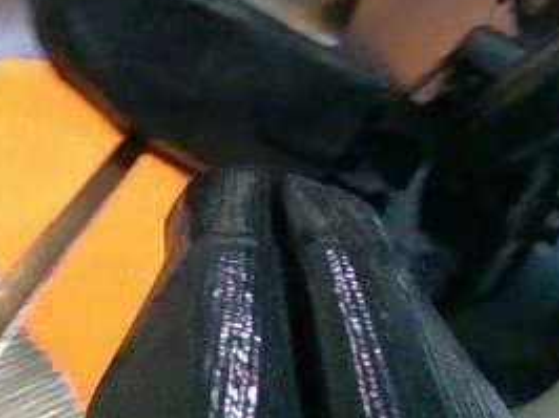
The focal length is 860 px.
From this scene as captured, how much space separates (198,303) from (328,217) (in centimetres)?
2.1

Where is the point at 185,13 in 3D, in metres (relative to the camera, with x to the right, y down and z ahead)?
(-0.016, -0.034, 0.144)

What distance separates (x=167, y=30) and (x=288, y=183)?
56 mm

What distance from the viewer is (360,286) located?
74 millimetres

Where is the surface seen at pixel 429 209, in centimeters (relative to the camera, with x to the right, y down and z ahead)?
(2.3, 0.0, 13.8)

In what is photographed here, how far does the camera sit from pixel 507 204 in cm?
13.0

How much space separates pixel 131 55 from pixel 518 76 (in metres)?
0.06

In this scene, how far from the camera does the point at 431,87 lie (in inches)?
5.82

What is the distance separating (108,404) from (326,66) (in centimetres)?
8.9

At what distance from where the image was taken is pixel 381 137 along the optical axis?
0.461 ft

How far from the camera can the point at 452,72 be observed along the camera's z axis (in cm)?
14.6

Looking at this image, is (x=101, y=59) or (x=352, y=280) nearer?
(x=352, y=280)

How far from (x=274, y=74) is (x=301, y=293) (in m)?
0.08

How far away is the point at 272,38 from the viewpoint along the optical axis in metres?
0.15

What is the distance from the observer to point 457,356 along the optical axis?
7.3 cm

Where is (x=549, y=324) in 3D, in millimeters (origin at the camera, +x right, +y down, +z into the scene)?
(39, 17, 130)

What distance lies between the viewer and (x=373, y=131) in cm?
14.1

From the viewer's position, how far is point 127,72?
14.2 centimetres

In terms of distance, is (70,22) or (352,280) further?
(70,22)
